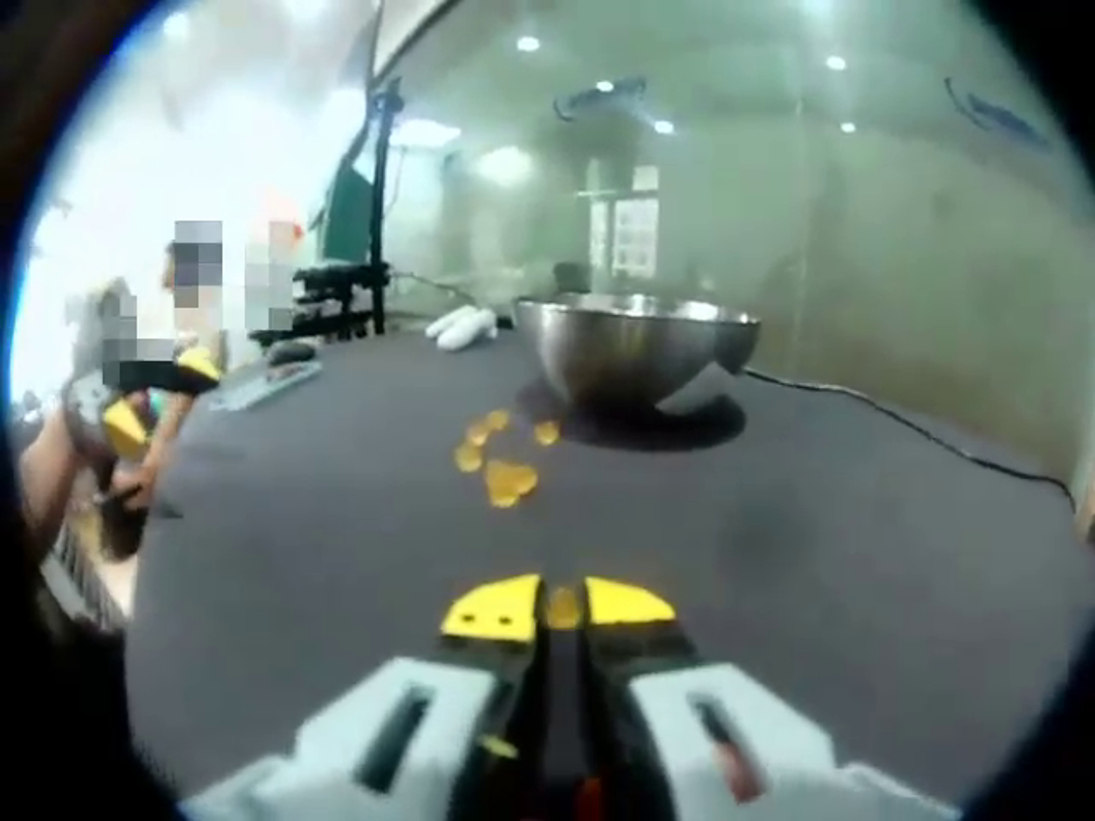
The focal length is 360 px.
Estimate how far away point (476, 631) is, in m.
0.07
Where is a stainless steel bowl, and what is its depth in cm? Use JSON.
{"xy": [637, 346], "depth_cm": 19.3}
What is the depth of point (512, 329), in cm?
70.3
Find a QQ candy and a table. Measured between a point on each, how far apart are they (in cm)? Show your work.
QQ candy: at (510, 481), depth ≈ 19.0 cm
Table: at (822, 513), depth ≈ 15.8 cm
Difference in the image plane ≈ 17.5 cm
Depth difference = 19.0 - 15.8 = 3.2 cm
Straight-line distance = √(difference in the image plane² + depth difference²) = √(17.5² + 3.2²) = 17.8 cm
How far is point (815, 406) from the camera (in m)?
0.33
